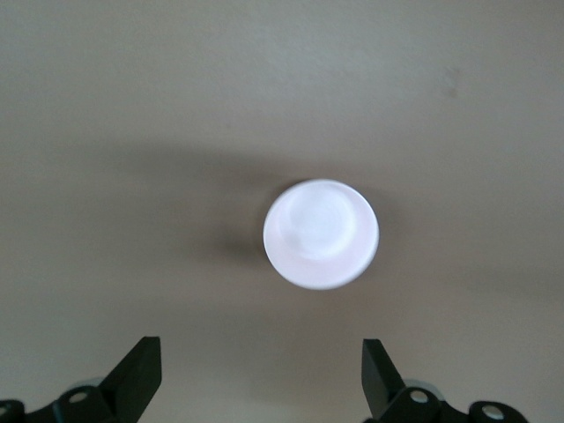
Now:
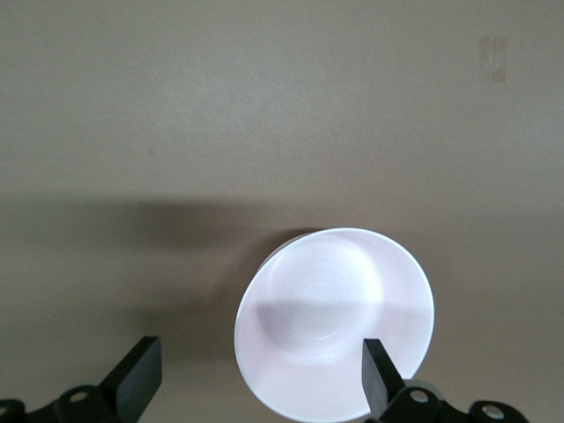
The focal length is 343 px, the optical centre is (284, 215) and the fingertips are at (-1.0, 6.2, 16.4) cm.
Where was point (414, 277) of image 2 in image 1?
[371, 219]
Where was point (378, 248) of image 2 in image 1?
[353, 197]
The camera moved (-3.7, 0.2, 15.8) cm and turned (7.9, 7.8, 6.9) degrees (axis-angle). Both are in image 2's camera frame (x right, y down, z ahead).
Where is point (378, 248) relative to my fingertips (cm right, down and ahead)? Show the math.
Match in image 1: (353, 197)
Lens distortion: small
With the camera's turn undone = (353, 197) rotated by (-7.9, -7.8, -6.9) degrees = (306, 239)
Parallax in x = 306 - 378 = -72 px
Pixels from centre = 306 - 284 = 22 px
Depth = (focal length * move right - pixels from centre * move ahead) / parallax = (343 * (-3.7) - 22 * 15.8) / (-72) = (-1269.1 - 347.6) / (-72) = -1616.7 / (-72) = 22.5 cm
Right of the camera = (x - centre x) * depth / focal length = (378 - 284) * 22.5 / 343 = 6.2 cm
Down from the camera = (y - centre y) * depth / focal length = (248 - 215) * 22.5 / 343 = 2.2 cm
From the fingertips = (right, down, depth) - fingertips = (6.2, 2.2, 22.5) - (-1.0, 6.2, 16.4) = (7.2, -4.0, 6.1) cm
Is that point where the fingertips would close? no
